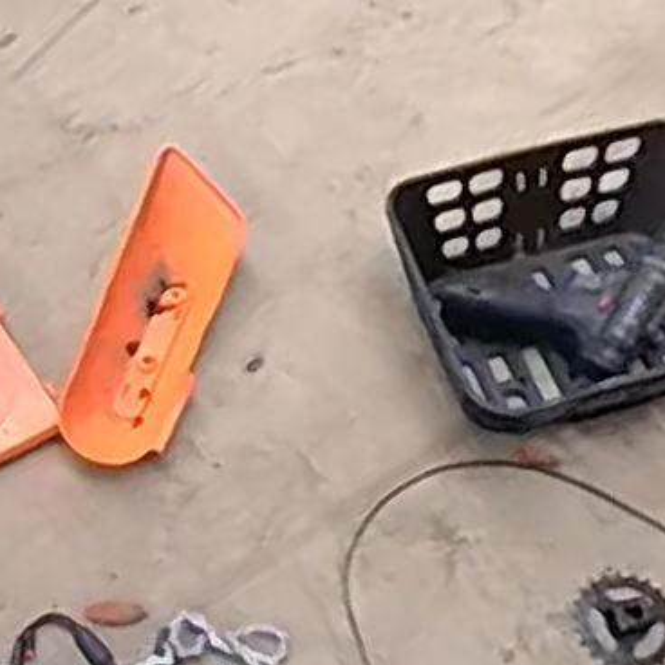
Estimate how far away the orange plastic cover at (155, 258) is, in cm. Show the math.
Endpoints: (209, 178), (98, 465)
True size ≈ 29.7 cm
Apparent size = √((209 - 98)² + (465 - 178)²) = 308 px
Focal length ≈ 1160 px
Distance from the camera = focal length · true size / apparent size = 1160 · 29.7 / 308 = 111.9 cm
